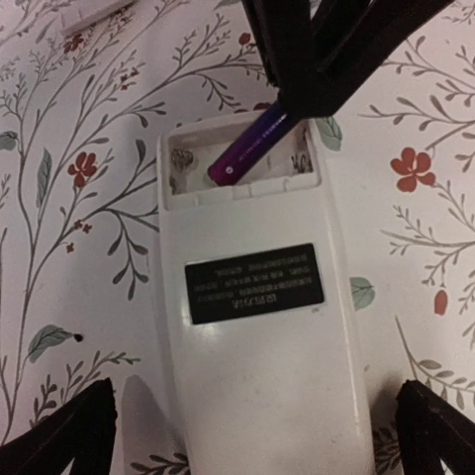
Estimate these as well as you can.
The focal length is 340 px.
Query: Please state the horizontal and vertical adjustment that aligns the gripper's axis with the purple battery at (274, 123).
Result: Move the gripper 5 millimetres right and 74 millimetres up.
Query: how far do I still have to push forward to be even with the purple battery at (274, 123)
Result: It's 44 millimetres.
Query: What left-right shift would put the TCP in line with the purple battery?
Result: That's 5 millimetres right.
